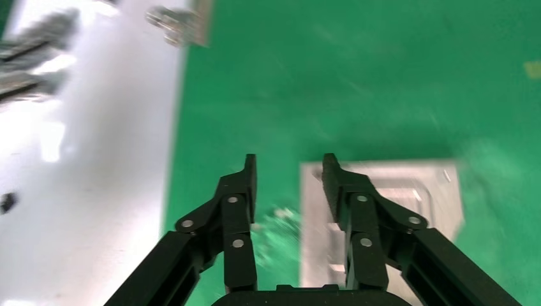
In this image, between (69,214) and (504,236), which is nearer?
(504,236)

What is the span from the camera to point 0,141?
304 millimetres

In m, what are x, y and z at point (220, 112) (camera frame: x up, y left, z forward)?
(0.040, 0.047, 0.255)

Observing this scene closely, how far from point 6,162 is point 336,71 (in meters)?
0.353

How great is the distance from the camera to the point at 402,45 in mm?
237

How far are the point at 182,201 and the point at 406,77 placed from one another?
0.215 m

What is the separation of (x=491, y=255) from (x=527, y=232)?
0.028 m

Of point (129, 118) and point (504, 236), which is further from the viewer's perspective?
point (129, 118)

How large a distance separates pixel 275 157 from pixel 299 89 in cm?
6.5

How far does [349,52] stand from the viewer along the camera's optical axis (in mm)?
246

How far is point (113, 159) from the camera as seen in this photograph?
0.872 ft

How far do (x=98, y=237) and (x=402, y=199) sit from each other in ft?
0.839

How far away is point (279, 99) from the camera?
24.7cm

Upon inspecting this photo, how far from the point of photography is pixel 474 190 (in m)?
0.193

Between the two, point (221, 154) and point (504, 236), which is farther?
point (221, 154)

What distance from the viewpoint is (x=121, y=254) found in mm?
236

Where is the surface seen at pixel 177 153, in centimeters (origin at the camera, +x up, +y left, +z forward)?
(0.2, 8.6, 25.2)

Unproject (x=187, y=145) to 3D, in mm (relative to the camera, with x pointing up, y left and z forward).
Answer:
(10, 76, 253)

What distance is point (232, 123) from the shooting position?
25.0 cm

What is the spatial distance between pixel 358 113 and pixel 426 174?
0.069 m

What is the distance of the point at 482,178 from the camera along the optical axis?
19.4cm
